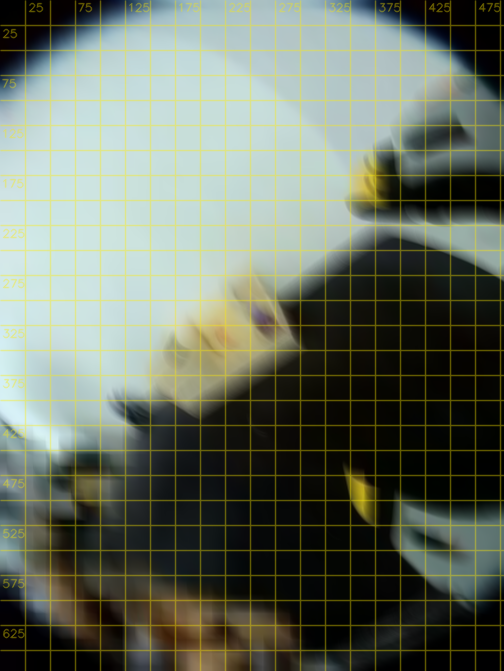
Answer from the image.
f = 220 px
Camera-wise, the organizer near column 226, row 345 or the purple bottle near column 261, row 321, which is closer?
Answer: The purple bottle.
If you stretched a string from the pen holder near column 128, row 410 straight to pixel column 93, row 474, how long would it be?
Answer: Approximately 781mm.
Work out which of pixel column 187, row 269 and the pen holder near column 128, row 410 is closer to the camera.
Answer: Pixel column 187, row 269.
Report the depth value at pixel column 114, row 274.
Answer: Approximately 552mm.
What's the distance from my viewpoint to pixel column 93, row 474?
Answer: Approximately 926mm.
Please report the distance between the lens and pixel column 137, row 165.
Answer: Approximately 393mm.
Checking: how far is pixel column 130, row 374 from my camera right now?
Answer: Approximately 758mm.
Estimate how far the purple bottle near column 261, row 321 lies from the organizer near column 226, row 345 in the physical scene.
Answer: Approximately 126mm.
